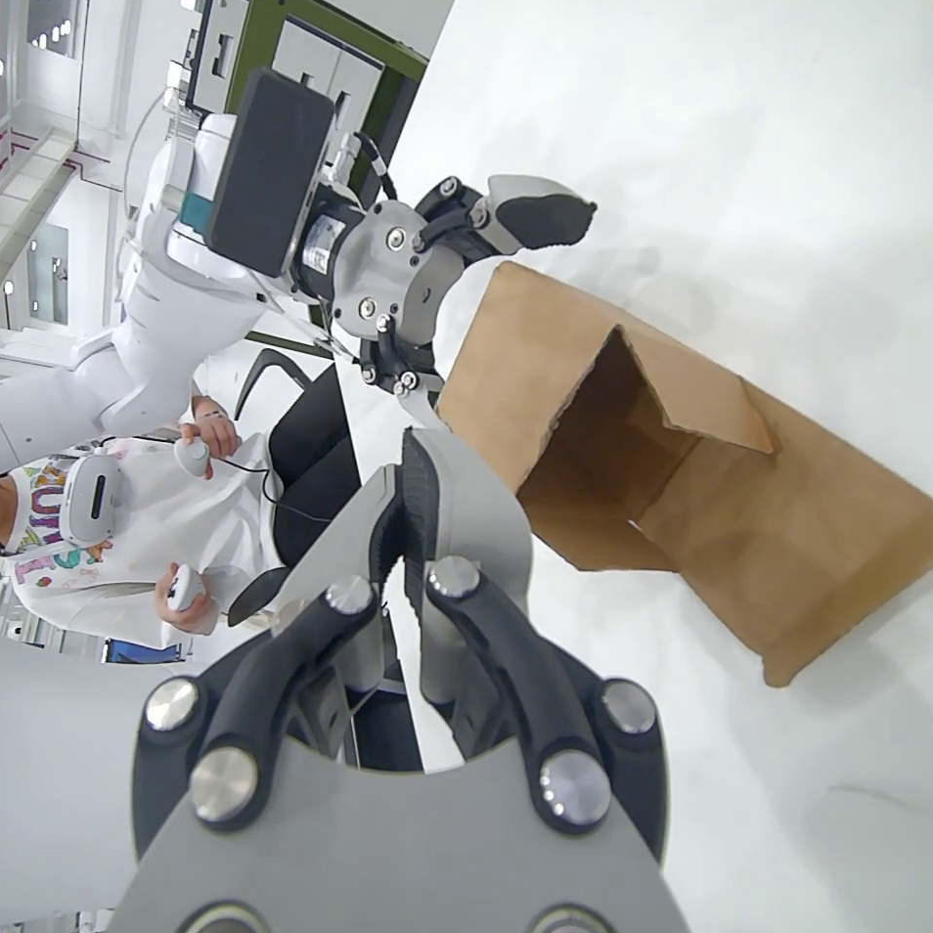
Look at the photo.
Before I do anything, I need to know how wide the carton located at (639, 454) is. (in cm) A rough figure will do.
9 cm.
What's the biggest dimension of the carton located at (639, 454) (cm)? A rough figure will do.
18 cm.
